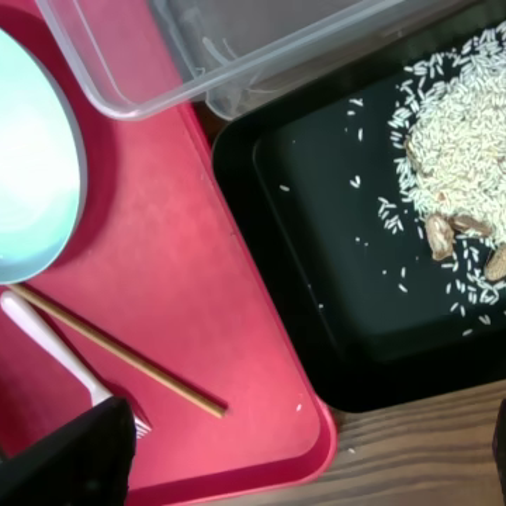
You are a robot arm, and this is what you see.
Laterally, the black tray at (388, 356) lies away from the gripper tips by 49 mm to the right.
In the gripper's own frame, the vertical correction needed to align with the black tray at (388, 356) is 117 mm down.
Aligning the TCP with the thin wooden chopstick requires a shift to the left.
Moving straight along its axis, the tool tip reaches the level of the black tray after 175 mm.
